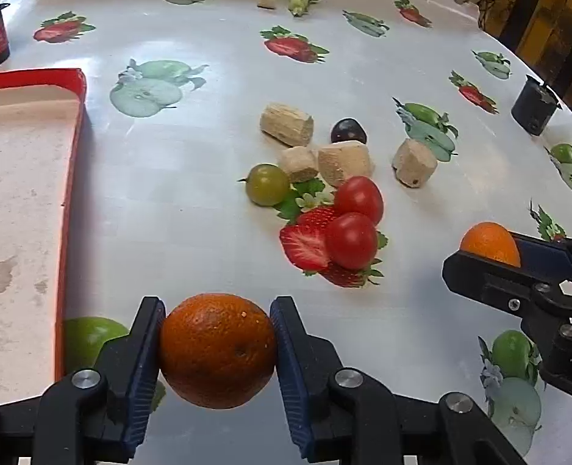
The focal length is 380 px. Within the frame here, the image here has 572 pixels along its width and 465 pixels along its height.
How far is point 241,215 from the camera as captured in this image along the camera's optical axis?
23.2cm

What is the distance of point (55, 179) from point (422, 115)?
1.145ft

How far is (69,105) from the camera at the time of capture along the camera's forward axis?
0.820 ft

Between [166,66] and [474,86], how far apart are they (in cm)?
42.3

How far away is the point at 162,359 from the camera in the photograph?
9.8 cm

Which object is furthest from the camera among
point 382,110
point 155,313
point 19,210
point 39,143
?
point 382,110

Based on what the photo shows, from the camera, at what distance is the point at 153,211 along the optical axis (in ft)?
0.712

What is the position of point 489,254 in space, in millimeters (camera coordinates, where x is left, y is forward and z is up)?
(-94, 154, -11)

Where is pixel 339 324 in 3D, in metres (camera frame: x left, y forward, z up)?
(-0.031, 0.205, -0.051)

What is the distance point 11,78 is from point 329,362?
0.986 ft

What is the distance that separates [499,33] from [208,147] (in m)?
1.614

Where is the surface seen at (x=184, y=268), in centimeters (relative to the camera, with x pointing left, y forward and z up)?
(5.5, 20.1, -2.0)

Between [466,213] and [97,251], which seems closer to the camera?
[97,251]

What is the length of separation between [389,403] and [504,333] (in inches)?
8.32

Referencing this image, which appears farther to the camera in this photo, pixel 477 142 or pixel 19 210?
pixel 477 142

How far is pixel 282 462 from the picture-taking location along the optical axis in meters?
0.154

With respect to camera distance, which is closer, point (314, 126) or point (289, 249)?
point (289, 249)

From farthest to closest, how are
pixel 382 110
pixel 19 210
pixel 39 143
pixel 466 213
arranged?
pixel 382 110, pixel 466 213, pixel 39 143, pixel 19 210

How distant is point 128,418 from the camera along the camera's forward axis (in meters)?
0.067

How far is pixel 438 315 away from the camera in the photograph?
0.227 metres

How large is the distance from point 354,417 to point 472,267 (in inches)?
4.12

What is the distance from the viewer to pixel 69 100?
251 mm

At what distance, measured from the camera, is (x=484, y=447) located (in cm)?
6.0
